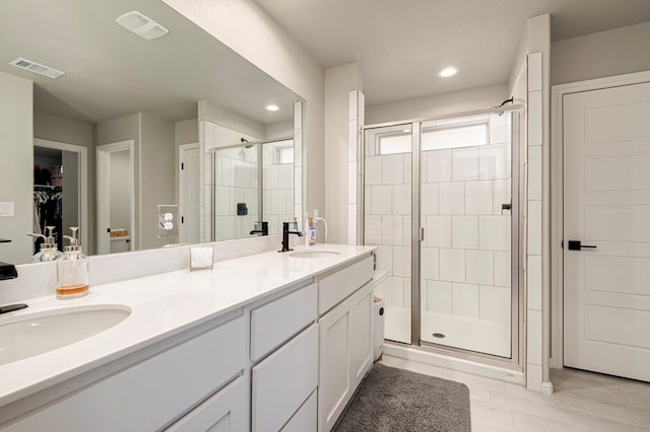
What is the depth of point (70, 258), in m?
0.91
